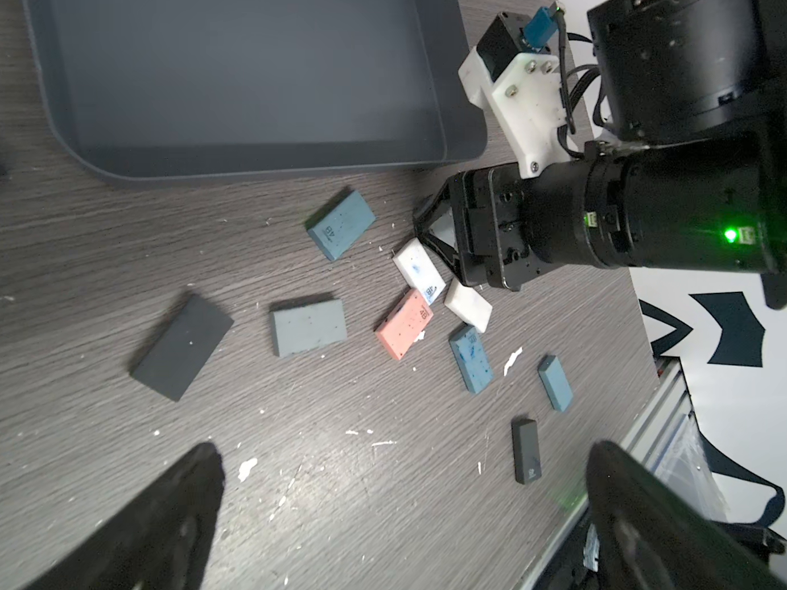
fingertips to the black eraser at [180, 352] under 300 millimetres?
yes
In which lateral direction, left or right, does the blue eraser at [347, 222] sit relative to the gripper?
left
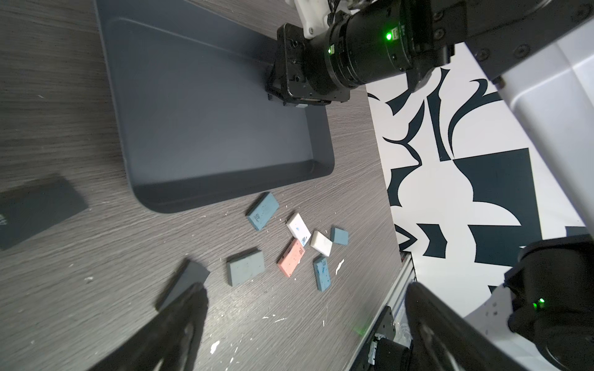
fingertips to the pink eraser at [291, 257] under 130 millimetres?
no
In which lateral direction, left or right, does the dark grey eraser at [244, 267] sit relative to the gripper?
left
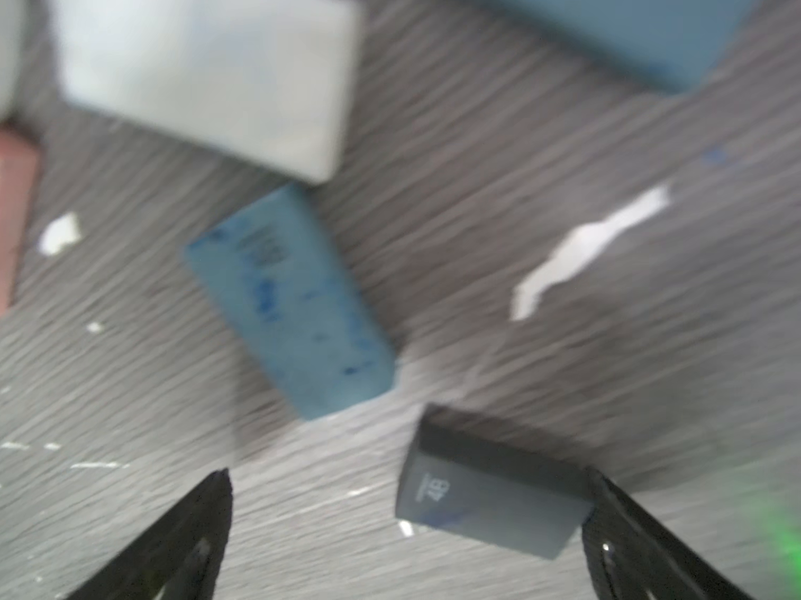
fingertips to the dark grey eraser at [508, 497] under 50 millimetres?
yes
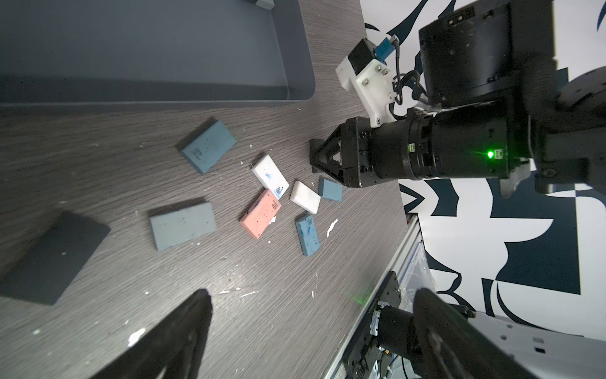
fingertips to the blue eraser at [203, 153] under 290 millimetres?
yes
